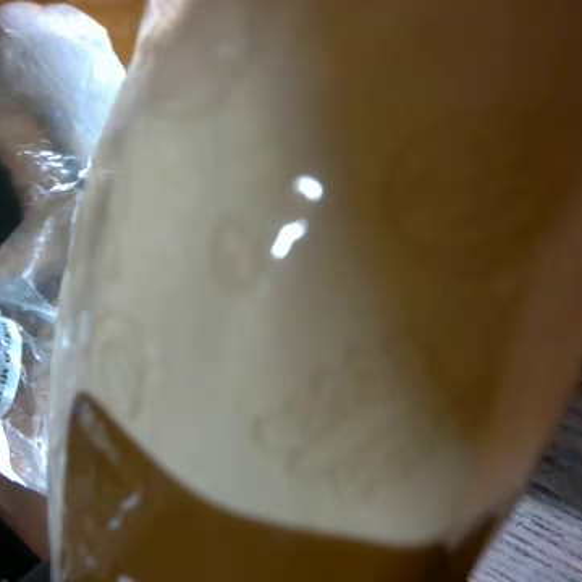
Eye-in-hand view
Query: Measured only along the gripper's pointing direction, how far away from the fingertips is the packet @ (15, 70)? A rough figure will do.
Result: 0.04m
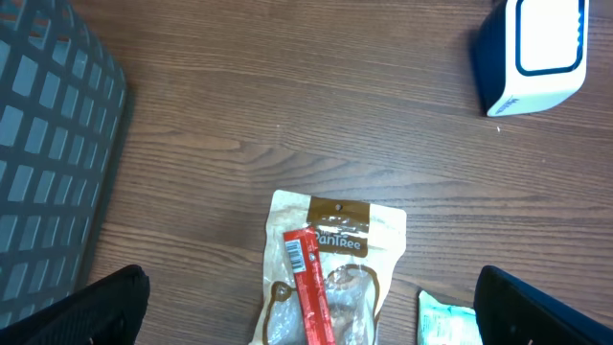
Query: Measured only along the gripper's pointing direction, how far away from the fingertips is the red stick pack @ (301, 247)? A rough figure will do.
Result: 0.19m
